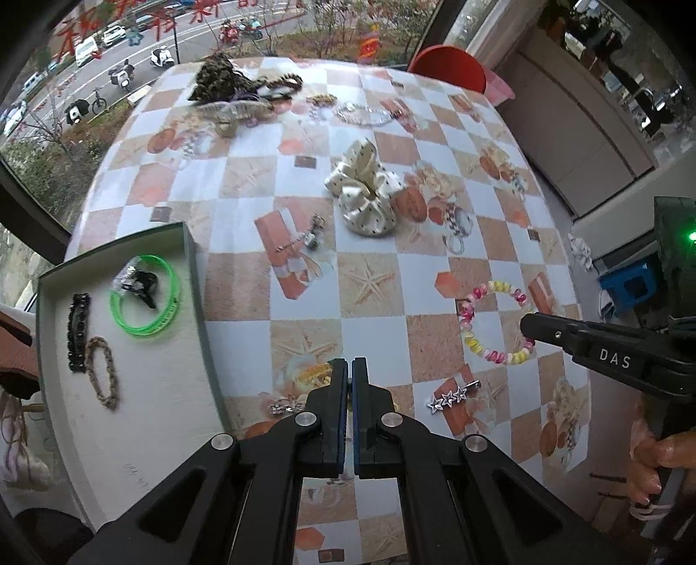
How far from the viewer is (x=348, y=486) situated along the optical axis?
20.1 centimetres

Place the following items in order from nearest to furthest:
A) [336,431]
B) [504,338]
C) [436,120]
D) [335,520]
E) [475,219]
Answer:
1. [336,431]
2. [335,520]
3. [504,338]
4. [475,219]
5. [436,120]

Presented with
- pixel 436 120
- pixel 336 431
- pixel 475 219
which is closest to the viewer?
pixel 336 431

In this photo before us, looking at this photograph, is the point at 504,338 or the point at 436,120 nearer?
the point at 504,338

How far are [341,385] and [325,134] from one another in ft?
1.09

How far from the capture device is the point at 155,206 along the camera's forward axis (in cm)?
22.9

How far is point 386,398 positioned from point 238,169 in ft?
0.96

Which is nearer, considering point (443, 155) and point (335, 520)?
point (335, 520)

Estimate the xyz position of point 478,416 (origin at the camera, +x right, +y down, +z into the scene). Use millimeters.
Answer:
(138, 129, 247)

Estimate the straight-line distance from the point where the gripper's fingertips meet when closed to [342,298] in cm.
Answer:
12.5

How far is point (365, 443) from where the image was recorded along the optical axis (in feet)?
0.23

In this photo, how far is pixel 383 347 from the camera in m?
0.25

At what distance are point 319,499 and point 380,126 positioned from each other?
1.526 feet

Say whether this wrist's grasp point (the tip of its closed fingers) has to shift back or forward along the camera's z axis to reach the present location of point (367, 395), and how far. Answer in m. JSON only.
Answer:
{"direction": "back", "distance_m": 0.043}

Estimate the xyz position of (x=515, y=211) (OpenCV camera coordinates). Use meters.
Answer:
(0.259, -0.135, 0.351)

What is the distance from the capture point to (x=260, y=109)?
0.954 feet

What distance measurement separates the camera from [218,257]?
234mm

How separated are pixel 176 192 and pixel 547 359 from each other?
512 mm

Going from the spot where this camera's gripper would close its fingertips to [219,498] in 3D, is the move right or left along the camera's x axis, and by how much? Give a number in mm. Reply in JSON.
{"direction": "left", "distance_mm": 29}

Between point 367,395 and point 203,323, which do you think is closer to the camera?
point 367,395

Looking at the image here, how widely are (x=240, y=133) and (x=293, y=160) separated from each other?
0.09m

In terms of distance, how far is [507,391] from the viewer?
26.3 centimetres

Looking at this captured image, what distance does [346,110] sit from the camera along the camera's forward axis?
335 millimetres

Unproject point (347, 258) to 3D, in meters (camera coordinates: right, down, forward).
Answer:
(-0.003, -0.038, 0.264)

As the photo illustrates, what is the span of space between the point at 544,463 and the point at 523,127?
1836mm

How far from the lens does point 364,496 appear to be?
0.657ft

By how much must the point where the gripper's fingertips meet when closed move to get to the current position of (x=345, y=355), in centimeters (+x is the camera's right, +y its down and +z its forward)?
(-0.5, 1.8, 10.7)
